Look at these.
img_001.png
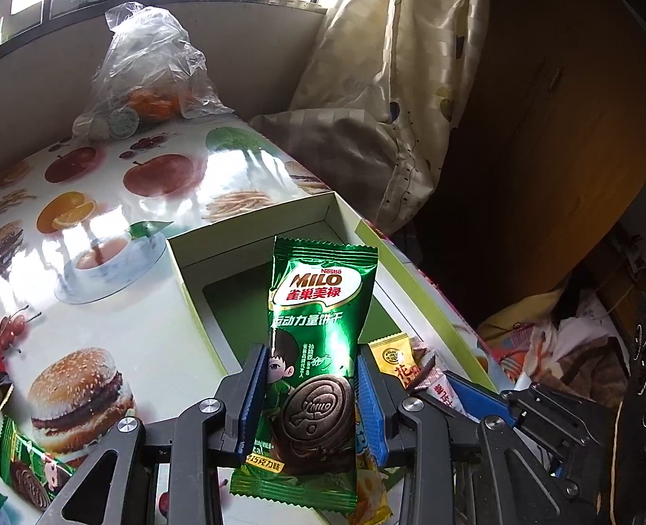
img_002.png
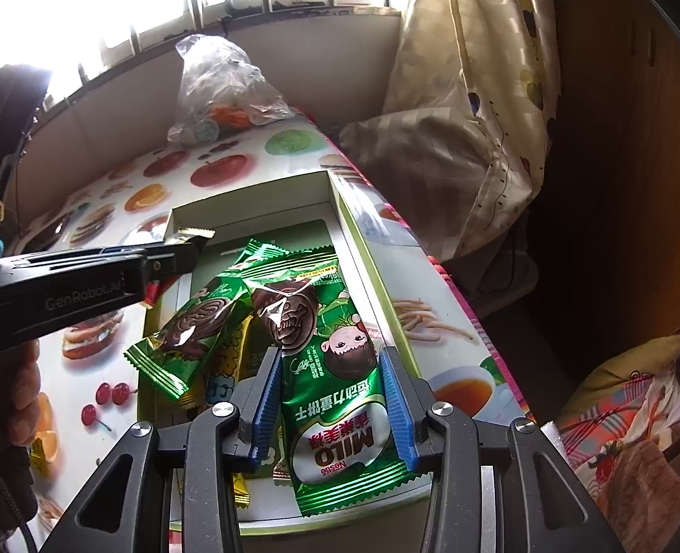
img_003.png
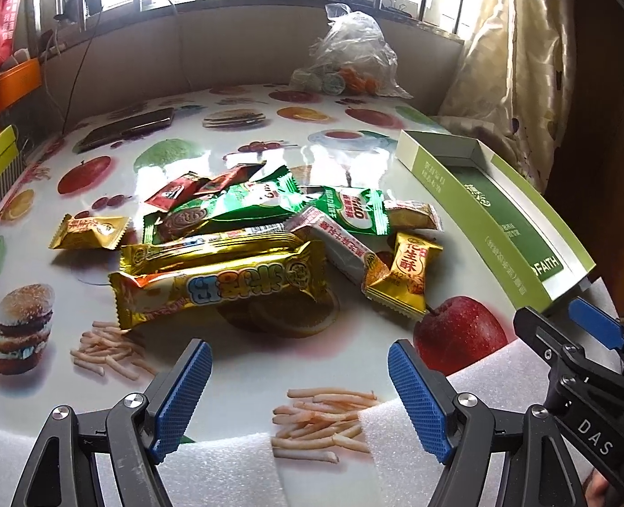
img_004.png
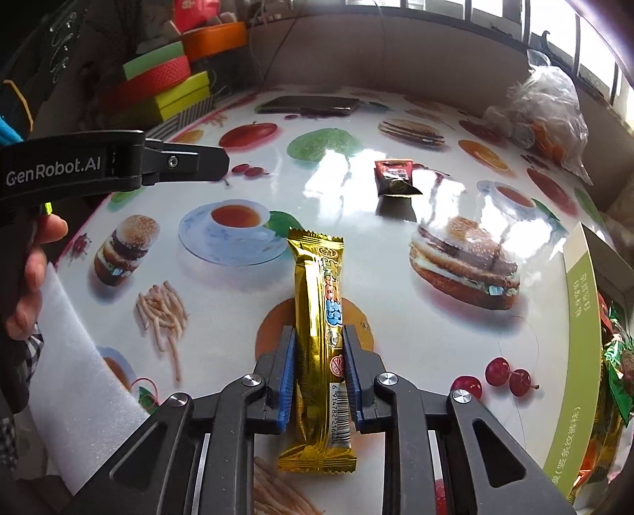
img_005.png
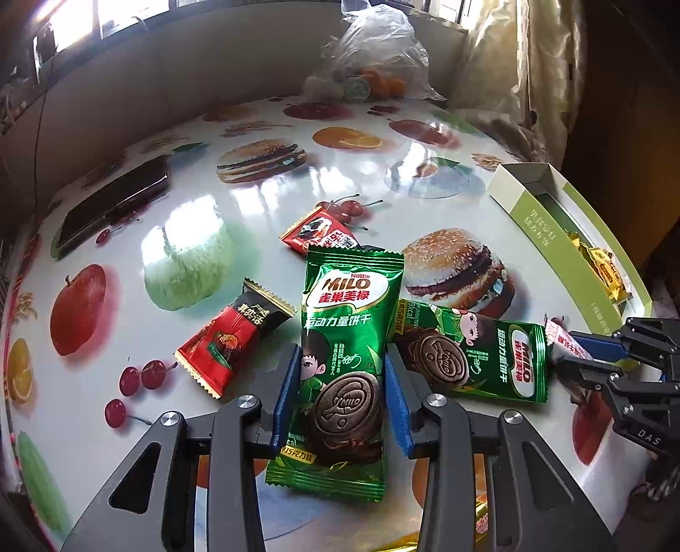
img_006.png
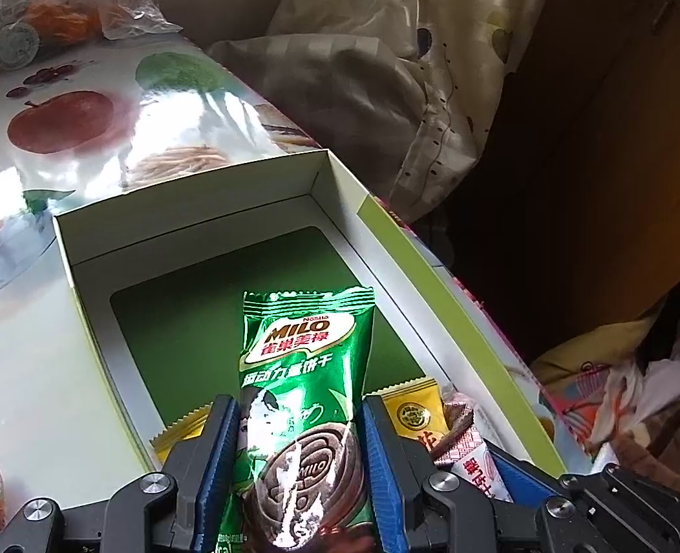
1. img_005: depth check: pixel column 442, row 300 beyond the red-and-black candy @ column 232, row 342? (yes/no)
Yes.
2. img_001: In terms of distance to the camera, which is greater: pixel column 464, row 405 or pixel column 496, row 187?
Pixel column 496, row 187.
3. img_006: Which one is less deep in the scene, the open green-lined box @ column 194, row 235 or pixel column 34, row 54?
The open green-lined box @ column 194, row 235, it seems.
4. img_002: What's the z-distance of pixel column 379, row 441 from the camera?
9.4 cm.
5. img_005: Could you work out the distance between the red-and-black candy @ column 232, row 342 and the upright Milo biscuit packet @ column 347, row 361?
Best guess: 5.8 cm.
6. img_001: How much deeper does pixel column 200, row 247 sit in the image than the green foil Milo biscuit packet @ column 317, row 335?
Around 7.3 cm, I think.
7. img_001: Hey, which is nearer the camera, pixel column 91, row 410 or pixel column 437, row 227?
Pixel column 91, row 410, I think.
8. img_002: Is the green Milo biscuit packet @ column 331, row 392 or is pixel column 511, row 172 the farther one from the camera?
Pixel column 511, row 172 is the more distant one.
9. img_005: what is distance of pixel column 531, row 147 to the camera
Depth: 48.1 cm.
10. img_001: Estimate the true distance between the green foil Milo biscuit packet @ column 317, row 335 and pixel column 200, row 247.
Best guess: 12.0 cm.
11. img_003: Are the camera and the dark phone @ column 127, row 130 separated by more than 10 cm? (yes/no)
Yes.
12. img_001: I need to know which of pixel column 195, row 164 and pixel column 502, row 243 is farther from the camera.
My answer is pixel column 502, row 243.
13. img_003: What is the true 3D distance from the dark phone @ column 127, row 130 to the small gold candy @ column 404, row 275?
42.1 cm
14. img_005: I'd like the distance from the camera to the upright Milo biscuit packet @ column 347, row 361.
11.0 cm, roughly.
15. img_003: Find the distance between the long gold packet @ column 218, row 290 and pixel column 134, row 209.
About 14.4 cm, straight-line.
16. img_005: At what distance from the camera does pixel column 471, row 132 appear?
That's 33.0 cm.
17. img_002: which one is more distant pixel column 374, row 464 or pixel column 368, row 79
Pixel column 368, row 79 is the farther one.
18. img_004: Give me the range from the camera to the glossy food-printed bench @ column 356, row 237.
16.7 cm.
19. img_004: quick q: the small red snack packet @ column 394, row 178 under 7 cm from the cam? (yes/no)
No.
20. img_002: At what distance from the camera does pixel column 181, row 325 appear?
About 13.4 cm from the camera.
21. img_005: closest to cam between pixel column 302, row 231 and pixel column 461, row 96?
Pixel column 302, row 231, it seems.
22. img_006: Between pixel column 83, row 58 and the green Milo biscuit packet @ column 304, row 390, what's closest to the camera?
It looks like the green Milo biscuit packet @ column 304, row 390 is nearer.
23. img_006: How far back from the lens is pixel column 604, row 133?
Pixel column 604, row 133 sits about 60.5 cm away.
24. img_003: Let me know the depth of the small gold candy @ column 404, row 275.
Its depth is about 16.8 cm.
